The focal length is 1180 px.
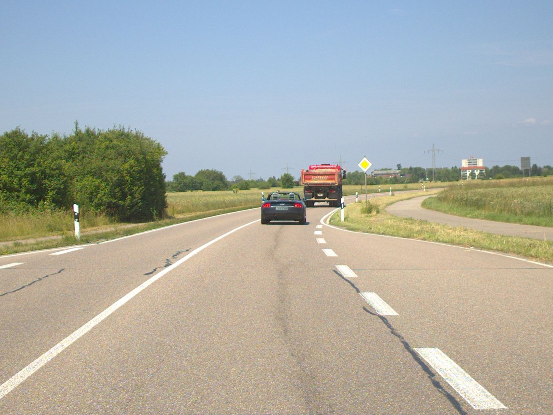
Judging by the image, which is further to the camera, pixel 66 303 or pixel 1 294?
pixel 1 294

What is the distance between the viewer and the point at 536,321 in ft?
44.5

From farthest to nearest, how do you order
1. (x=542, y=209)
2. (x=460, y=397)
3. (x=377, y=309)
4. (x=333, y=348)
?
(x=542, y=209)
(x=377, y=309)
(x=333, y=348)
(x=460, y=397)

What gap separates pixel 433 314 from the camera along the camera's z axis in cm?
1442

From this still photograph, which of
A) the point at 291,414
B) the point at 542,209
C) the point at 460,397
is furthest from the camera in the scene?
the point at 542,209

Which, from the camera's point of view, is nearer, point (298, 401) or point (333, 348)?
point (298, 401)

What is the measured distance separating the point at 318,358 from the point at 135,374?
178 centimetres

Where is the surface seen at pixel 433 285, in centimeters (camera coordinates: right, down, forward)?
(244, 120, 1844)

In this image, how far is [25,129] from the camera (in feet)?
209

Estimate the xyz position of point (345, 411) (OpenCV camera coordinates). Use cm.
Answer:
(47, 139, 812)

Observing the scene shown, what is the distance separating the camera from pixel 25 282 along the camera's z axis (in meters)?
18.5

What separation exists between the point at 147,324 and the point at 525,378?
5.00 m

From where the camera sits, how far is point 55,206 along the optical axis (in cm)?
6236

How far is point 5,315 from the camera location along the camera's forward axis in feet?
45.7

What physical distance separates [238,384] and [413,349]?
2.56 metres

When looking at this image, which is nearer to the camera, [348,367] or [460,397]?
[460,397]

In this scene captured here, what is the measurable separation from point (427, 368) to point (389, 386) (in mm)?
890

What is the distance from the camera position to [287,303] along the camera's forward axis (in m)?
15.7

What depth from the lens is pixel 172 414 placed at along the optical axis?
7989 mm

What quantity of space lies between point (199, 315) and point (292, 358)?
3.68 meters

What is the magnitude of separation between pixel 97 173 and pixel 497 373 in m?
62.2

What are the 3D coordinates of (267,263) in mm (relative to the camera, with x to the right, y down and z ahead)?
(-173, 1113, 23684)

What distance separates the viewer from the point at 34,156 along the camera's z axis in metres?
62.8
